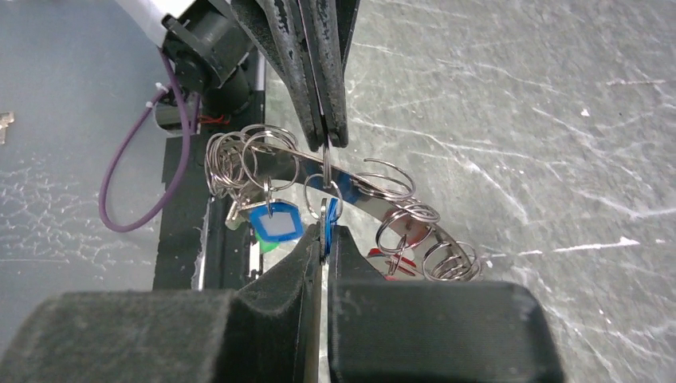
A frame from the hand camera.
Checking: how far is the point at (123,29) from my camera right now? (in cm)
Roughly 53.7 cm.
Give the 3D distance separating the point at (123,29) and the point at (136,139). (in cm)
Roughly 21.2 cm.
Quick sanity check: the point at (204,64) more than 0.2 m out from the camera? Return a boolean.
True
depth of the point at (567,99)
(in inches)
Roughly 18.6 in.
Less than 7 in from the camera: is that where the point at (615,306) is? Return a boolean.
False
